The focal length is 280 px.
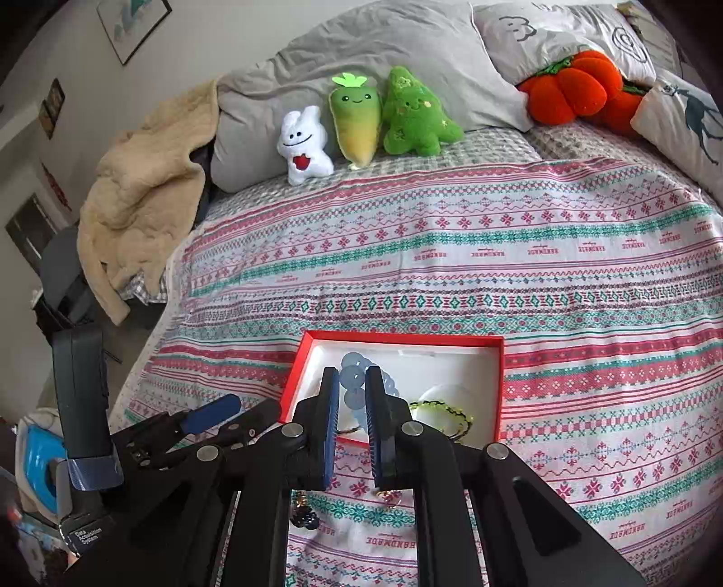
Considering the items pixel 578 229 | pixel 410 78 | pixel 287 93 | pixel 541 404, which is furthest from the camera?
pixel 287 93

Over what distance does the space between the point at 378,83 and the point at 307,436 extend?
66.9 centimetres

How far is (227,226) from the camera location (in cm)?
52.9

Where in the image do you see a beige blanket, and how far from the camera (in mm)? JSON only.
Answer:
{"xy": [144, 198], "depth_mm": 739}

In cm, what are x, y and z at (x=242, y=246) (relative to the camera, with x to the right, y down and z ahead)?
(-21.4, -11.1, 49.6)

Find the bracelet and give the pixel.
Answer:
(355, 368)

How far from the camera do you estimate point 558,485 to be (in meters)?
0.13

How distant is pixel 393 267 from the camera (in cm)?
33.5

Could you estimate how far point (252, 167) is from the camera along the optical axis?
69.3 cm

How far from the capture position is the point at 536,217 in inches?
11.11

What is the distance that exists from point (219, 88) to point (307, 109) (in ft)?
1.63

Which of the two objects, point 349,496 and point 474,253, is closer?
point 349,496

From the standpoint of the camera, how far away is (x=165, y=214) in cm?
74.2

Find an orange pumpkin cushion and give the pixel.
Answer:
(574, 86)

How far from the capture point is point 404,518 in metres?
0.17

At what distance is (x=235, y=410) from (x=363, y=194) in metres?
0.34

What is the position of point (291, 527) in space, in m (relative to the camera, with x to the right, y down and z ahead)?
(-0.058, 0.203, 0.189)

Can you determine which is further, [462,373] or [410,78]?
[410,78]

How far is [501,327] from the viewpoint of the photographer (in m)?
0.24

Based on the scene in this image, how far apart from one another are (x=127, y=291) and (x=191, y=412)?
103.2 cm
